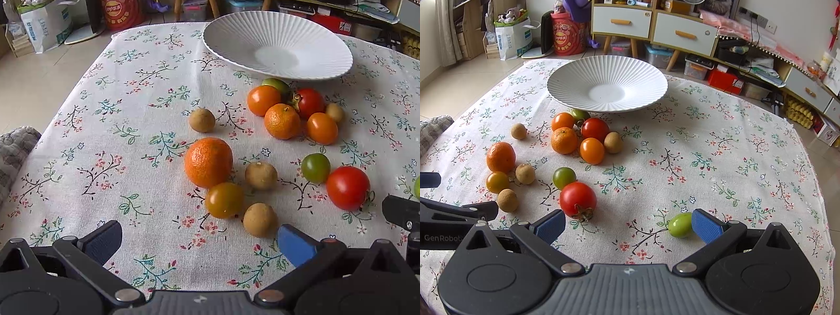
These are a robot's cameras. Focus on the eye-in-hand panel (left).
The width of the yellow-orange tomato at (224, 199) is 3.0 centimetres.
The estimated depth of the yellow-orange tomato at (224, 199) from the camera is 18.2 centimetres.
